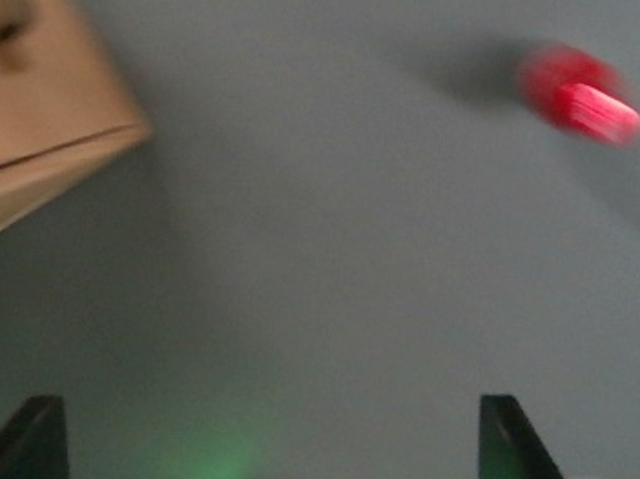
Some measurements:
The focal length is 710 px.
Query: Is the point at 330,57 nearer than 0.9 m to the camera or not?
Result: Yes.
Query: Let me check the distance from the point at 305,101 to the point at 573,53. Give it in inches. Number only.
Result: 8.3
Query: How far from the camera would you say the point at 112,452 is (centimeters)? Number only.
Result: 72.8
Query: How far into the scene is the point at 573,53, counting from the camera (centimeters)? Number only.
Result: 52.1
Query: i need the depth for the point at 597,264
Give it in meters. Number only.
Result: 0.571
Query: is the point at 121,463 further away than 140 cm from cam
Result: No.
